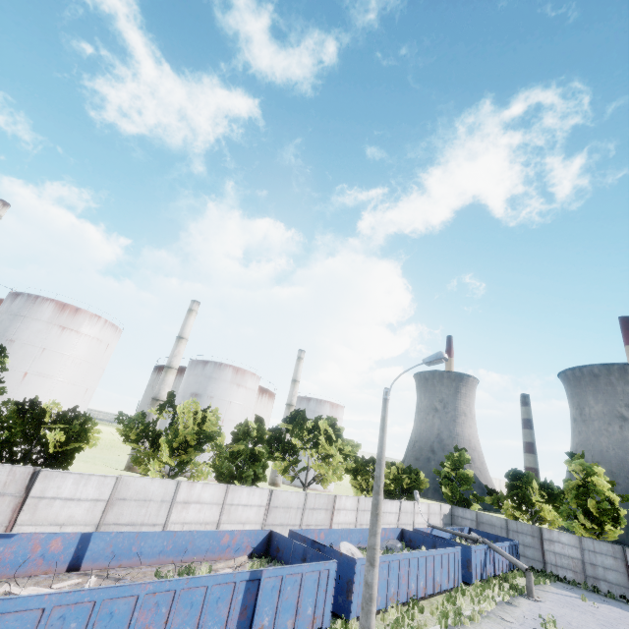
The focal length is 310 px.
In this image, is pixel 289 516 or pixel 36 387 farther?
pixel 36 387

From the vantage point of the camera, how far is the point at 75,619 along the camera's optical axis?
23.3ft

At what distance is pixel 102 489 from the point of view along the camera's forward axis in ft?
43.5

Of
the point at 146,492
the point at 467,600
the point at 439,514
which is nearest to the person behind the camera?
the point at 146,492

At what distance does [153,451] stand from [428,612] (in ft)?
57.1

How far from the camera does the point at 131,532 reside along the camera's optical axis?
11.6 metres

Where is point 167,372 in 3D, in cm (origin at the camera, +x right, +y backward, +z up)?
(-2159, -4622, -859)

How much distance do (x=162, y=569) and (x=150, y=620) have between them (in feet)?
13.6

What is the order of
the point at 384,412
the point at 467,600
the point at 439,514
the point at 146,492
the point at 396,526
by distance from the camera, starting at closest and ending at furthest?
the point at 384,412 → the point at 146,492 → the point at 467,600 → the point at 396,526 → the point at 439,514

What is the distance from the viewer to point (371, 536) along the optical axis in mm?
10625

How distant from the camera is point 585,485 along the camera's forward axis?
30562 mm

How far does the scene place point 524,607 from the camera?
19062mm

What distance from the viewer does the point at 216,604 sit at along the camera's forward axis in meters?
9.33

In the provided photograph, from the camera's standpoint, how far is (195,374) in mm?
51875

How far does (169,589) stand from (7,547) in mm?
5355

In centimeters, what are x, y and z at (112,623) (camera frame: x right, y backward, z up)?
(-485, -755, -742)

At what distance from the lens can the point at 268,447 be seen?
25.1m

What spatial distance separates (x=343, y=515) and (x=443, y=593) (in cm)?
743

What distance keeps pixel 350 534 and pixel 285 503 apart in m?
4.51

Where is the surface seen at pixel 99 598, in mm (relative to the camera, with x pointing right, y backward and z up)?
(-5073, -7430, -6698)

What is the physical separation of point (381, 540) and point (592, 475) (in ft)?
78.0

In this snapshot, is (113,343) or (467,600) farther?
(113,343)

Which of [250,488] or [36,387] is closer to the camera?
[250,488]
